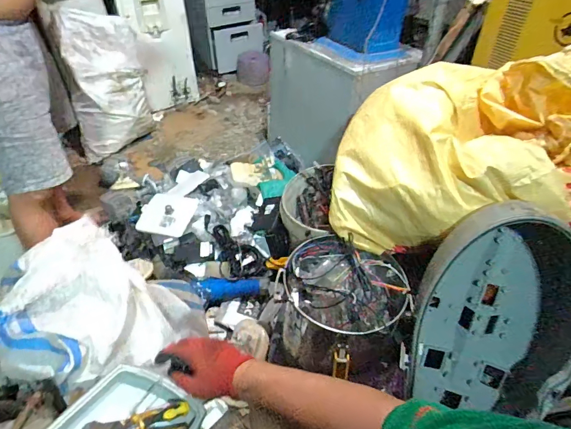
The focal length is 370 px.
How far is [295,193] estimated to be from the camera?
4.082 ft

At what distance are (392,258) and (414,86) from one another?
414 millimetres

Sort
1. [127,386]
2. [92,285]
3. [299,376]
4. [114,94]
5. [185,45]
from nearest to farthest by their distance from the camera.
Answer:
[299,376] < [127,386] < [92,285] < [114,94] < [185,45]

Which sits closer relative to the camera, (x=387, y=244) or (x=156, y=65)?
(x=387, y=244)

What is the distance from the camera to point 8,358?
71.0 centimetres

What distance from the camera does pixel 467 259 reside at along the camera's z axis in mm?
803

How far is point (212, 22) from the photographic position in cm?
254.0

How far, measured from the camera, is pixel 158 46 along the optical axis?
2.078m

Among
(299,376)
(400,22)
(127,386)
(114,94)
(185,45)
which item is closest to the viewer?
(299,376)

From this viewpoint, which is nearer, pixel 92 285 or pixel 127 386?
pixel 127 386

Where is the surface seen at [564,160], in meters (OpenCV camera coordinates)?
(0.573, -0.110, 0.763)

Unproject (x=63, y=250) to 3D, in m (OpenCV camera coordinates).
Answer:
(-0.466, 0.074, 0.771)

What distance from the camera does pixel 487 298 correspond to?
32.26 inches

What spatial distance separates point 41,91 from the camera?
0.965 m

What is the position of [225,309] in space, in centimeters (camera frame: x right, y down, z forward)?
(-19.2, 30.4, 118.0)

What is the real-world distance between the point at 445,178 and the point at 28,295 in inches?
34.73

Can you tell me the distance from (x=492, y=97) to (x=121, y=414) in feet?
3.306

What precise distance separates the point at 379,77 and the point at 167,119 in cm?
129.6

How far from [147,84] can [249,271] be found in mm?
1526

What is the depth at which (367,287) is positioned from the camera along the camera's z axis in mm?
865

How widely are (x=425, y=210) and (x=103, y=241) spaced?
2.334 feet

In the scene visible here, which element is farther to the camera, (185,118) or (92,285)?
(185,118)

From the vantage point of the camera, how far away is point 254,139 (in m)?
2.063
